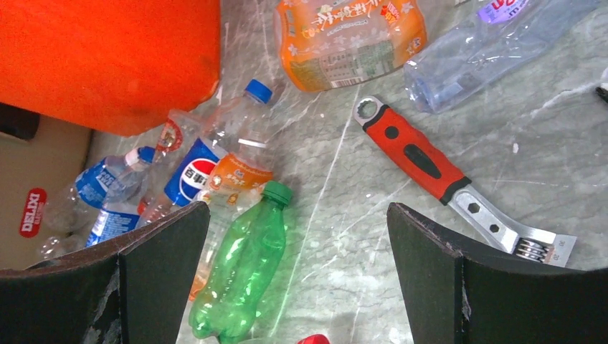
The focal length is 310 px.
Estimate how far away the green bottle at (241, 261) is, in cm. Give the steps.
Real size: about 5.8 cm
Edges: (218, 251), (273, 275)
Size in the image = sqrt((273 - 218)^2 + (275 - 251)^2) = 60 px
Depth = focal length * real size / size in the image = 310 * 5.8 / 60 = 30.0 cm
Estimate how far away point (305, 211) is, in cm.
33.1
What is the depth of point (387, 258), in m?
0.279
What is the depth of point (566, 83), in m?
0.247
